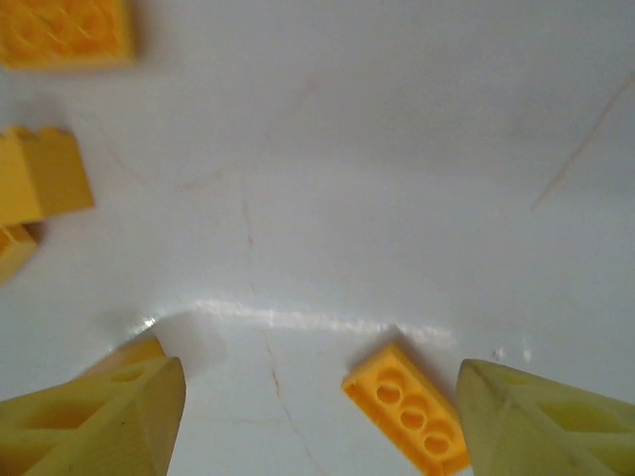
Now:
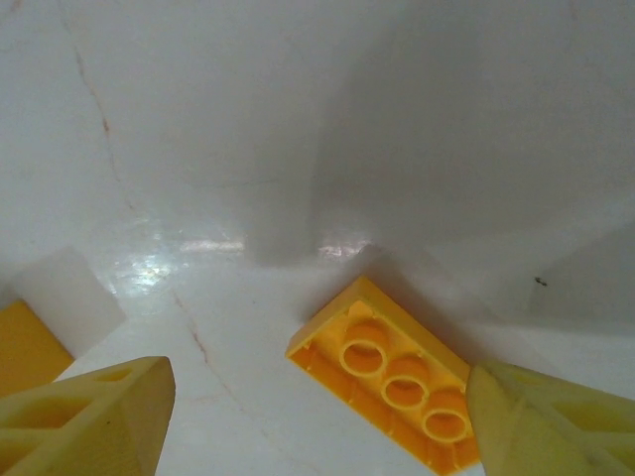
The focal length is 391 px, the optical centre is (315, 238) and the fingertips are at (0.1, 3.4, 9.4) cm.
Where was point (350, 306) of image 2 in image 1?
[383, 359]
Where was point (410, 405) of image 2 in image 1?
[415, 428]
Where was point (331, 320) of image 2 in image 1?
[370, 367]
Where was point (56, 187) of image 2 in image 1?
[206, 269]
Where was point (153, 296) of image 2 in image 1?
[251, 343]
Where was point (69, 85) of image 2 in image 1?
[235, 216]
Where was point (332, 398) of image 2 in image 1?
[365, 420]
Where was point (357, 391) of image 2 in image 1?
[382, 416]
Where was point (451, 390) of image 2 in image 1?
[442, 421]
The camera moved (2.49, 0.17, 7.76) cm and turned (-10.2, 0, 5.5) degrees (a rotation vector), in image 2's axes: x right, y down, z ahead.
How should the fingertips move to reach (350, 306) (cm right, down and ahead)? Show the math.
In image 1: (383, 359)
Lens distortion: small
Without the rotation = (383, 359) rotated by (10.2, 0, -5.5) degrees = (388, 279)
Shift in x = 388 - 350 = 38 px
Pixels from centre = 388 - 315 = 73 px
Depth = (focal length × move right - pixels from centre × move ahead) / shift = (391 × 2.49 - 73 × 7.76) / 38 = (973.59 - 566.48) / 38 = 407.11 / 38 = 10.7 cm
Right of the camera = (x - centre x) × depth / focal length = (350 - 315) × 10.7 / 391 = 1.0 cm
Down from the camera = (y - centre y) × depth / focal length = (306 - 238) × 10.7 / 391 = 1.9 cm
From the fingertips = (right, down, depth) - fingertips = (1.0, 1.9, 10.7) - (0.1, 3.4, 9.4) = (0.9, -1.5, 1.3) cm
If I closed now, would that point be between the fingertips? no
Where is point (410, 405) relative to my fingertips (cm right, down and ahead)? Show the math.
In image 1: (415, 428)
Lens distortion: small
Without the rotation = (415, 428) rotated by (10.2, 0, -5.5) degrees = (422, 339)
Shift in y = 339 - 405 = -66 px
Pixels from centre = 339 - 238 = 101 px
Depth = (focal length × move down - pixels from centre × move ahead) / shift = (391 × 0.17 - 101 × 7.76) / (-66) = (66.47 - 783.76) / (-66) = -717.29 / (-66) = 10.9 cm
Right of the camera = (x - centre x) × depth / focal length = (410 - 315) × 10.9 / 391 = 2.6 cm
Down from the camera = (y - centre y) × depth / focal length = (405 - 238) × 10.9 / 391 = 4.7 cm
From the fingertips = (right, down, depth) - fingertips = (2.6, 4.7, 10.9) - (0.1, 3.4, 9.4) = (2.5, 1.3, 1.5) cm
If I closed now, would that point be between the fingertips? no
